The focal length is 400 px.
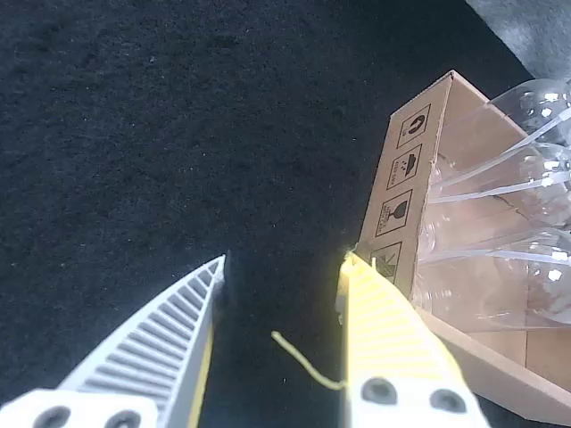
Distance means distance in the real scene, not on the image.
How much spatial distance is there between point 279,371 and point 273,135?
12.3 centimetres

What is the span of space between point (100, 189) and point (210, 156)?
5.5 cm

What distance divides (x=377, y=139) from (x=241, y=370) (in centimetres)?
16.6

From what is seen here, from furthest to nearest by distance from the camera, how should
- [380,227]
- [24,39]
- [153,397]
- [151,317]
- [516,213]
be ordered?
[516,213], [380,227], [24,39], [151,317], [153,397]

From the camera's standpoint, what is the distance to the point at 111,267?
16.8cm

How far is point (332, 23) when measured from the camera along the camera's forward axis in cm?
27.8

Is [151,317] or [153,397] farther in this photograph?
[151,317]

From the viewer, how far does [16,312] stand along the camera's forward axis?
0.148m

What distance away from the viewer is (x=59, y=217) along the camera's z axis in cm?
16.4

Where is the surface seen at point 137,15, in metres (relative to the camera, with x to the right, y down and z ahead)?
(-0.071, -0.100, 0.209)

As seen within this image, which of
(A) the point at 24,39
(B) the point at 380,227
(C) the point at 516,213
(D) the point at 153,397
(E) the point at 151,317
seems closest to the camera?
(D) the point at 153,397

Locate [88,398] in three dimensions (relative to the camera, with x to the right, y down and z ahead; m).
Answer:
(-0.031, 0.031, 0.066)

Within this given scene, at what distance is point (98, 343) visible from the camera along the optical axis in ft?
0.518

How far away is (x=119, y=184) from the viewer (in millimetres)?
179

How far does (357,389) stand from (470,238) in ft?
0.743

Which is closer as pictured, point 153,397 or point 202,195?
point 153,397

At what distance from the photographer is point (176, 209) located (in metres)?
0.188

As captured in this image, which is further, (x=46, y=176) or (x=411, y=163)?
(x=411, y=163)

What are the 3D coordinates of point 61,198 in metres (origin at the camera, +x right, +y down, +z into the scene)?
(-0.088, -0.005, 0.167)

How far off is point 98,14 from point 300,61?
115 millimetres

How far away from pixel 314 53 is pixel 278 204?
0.111 m

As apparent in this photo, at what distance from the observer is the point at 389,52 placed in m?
0.298

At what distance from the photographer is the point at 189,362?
0.273ft
